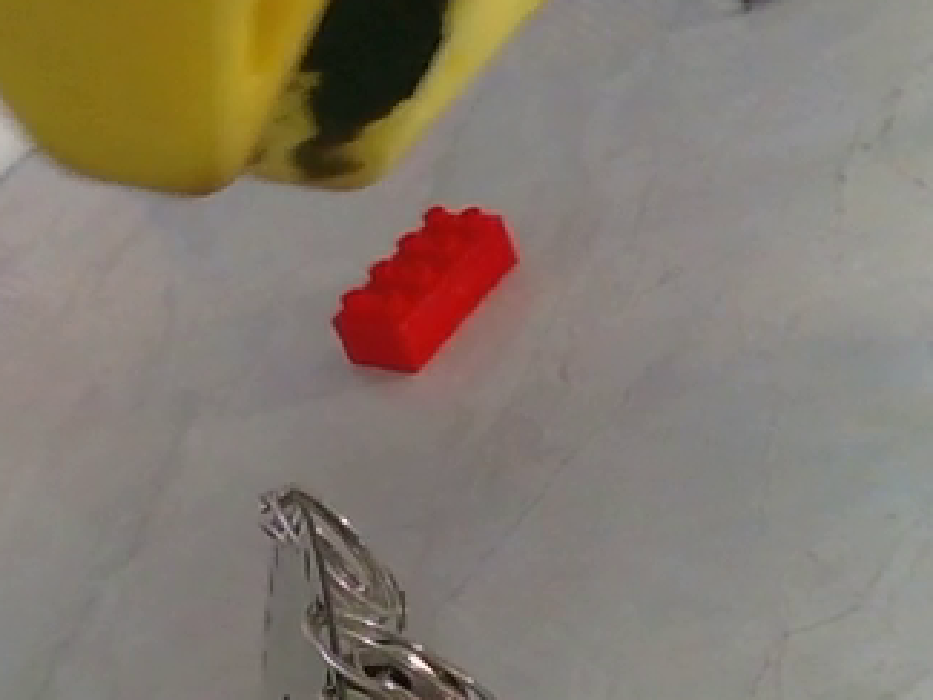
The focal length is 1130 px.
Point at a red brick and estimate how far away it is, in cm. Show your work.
Position in the image: (429, 288)
Edge pixels: (355, 362), (493, 212)
Size in pixels = sqrt((493 - 355)**2 + (362 - 212)**2) = 204 px
Actual size ~ 7.0 cm
Depth = focal length * actual size / size in pixels = 1130 * 7.0 / 204 = 38.8 cm
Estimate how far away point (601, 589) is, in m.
0.274
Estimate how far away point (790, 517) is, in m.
0.266
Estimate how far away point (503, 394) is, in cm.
34.5
